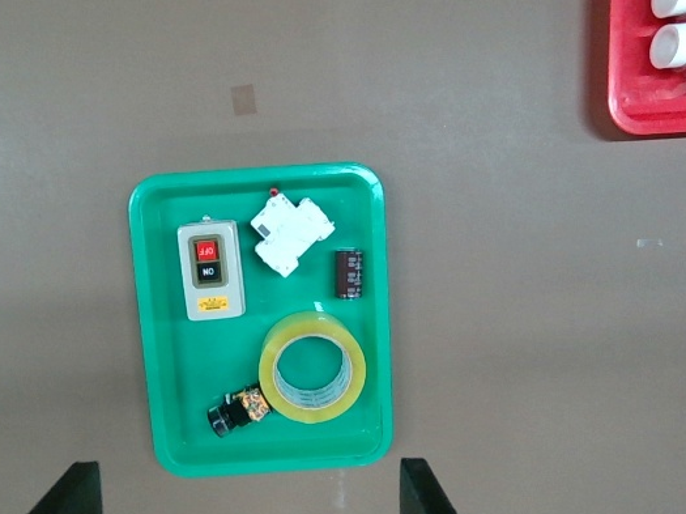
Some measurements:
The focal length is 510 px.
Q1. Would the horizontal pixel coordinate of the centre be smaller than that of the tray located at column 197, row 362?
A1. No

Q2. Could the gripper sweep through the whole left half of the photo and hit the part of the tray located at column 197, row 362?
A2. Yes

